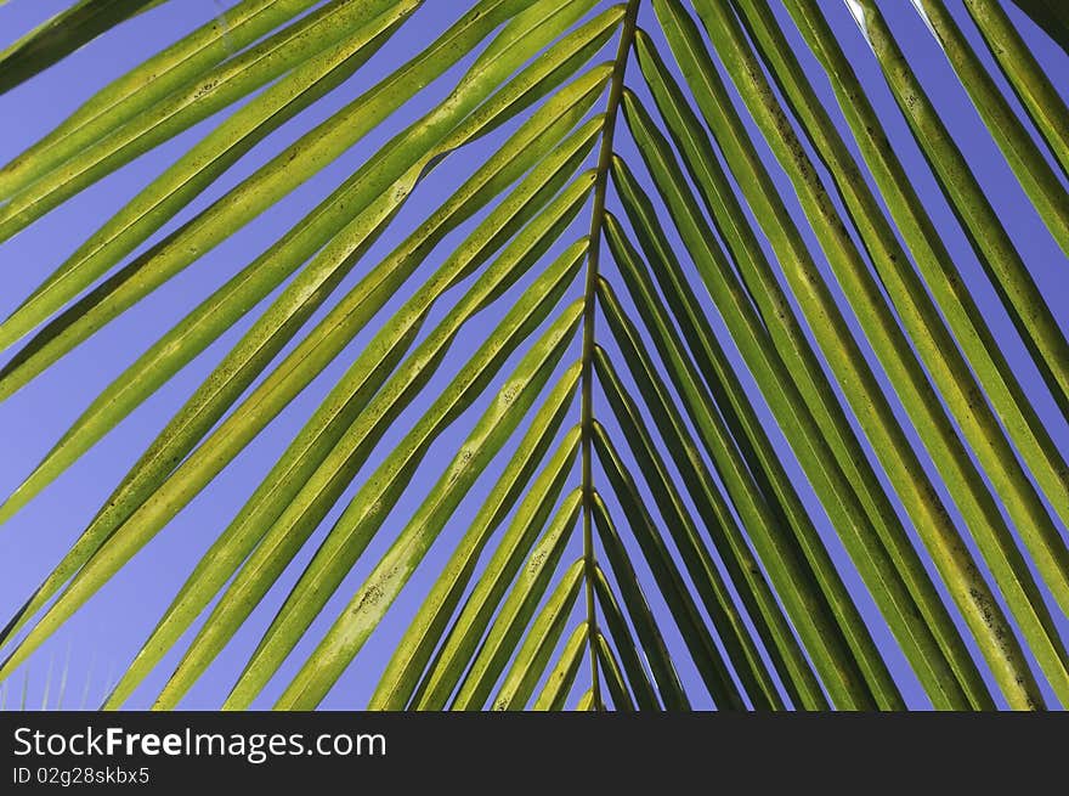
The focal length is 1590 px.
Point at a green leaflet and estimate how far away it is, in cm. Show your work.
Location: (346, 388)
Opposite edges: (113, 699), (594, 120)
Span in the image = √((594 − 113)² + (699 − 120)²) = 753 px
Physical span ≈ 58.0 cm
Depth = focal length × physical span / span in the image = 1590 × 58.0 / 753 = 122.5 cm
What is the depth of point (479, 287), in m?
1.277
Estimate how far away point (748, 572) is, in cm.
126.3
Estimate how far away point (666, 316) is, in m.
1.301
